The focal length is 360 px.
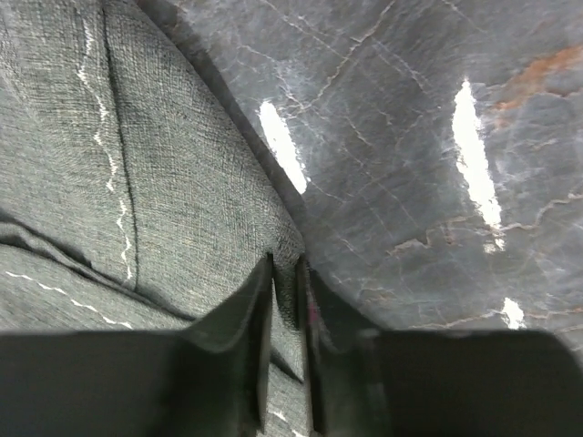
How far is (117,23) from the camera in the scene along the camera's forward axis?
4.34 inches

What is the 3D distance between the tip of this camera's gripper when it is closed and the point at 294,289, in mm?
11

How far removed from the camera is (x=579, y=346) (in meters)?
0.133

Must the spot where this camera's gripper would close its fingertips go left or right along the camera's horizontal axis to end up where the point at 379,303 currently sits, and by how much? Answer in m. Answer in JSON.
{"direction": "right", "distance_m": 0.040}

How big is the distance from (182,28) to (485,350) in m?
0.129

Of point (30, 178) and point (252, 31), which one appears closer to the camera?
point (252, 31)

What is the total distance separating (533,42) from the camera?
0.312ft

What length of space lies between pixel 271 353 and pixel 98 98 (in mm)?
126

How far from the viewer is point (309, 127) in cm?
12.4

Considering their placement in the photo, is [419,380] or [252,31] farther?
[252,31]

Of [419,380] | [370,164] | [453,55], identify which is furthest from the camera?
[370,164]

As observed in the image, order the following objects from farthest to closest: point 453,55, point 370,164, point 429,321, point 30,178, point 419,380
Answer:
point 30,178 > point 429,321 > point 370,164 > point 453,55 > point 419,380

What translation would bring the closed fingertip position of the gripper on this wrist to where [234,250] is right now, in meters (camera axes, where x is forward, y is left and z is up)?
(0.001, 0.021, 0.008)

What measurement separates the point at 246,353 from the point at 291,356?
0.352ft

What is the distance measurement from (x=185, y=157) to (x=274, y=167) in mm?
34

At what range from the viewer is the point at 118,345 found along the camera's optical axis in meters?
0.033

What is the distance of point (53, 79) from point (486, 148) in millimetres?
147

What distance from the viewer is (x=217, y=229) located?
0.484 ft

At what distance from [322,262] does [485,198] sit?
0.213 ft

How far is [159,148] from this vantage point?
13.5 centimetres

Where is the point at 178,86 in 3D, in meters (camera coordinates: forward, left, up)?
(0.118, 0.037, 0.044)

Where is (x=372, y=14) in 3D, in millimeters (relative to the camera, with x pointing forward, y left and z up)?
(103, -24, 60)

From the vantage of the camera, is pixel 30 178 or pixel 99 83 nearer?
pixel 99 83

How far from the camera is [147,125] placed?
0.130m

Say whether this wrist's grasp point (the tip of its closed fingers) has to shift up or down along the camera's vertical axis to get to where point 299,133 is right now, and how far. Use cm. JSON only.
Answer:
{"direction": "up", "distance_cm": 5.1}

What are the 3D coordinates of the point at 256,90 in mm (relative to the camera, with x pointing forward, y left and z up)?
(123, 12, 45)

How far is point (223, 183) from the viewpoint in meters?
0.133
